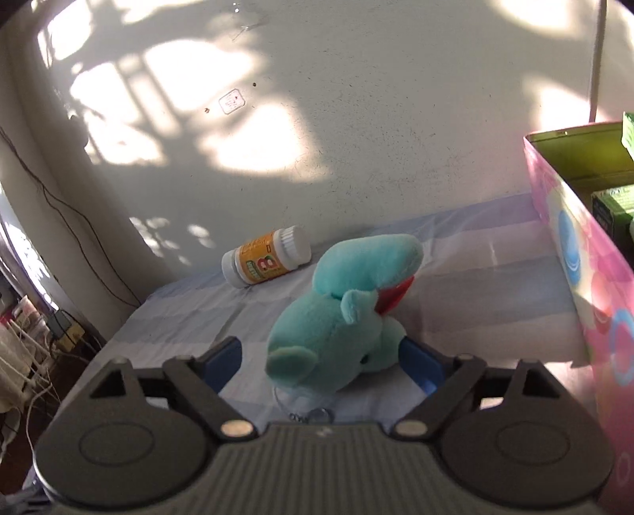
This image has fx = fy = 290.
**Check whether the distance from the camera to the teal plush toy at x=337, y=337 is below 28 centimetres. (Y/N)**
Y

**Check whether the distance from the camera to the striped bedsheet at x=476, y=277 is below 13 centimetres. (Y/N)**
N

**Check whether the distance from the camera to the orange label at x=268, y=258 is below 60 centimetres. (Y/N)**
Y

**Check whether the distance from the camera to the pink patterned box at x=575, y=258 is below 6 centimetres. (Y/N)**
N

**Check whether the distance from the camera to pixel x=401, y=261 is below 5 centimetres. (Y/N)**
N

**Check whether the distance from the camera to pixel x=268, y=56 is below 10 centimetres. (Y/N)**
N

